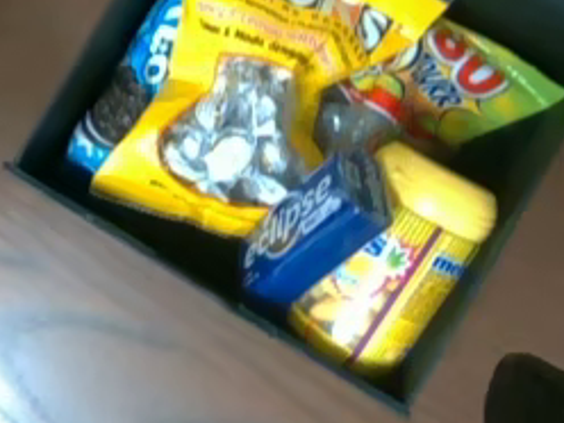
What's the camera depth reading for the surface at (324, 274)? 32.1cm
Checking: how far is the surface at (503, 264) from my camera right now? 40.4cm
Kindly provide the distance between the surface at (324, 274) and the surface at (349, 42). 10.1cm
Report the depth value at the surface at (405, 255). 31.7cm
What distance separates the surface at (446, 17) from the camera? 36.7cm
what depth is the surface at (137, 35) at 35.3cm
Is the gap between the camera and the surface at (349, 42) smaller than 15cm? Return a boolean. False
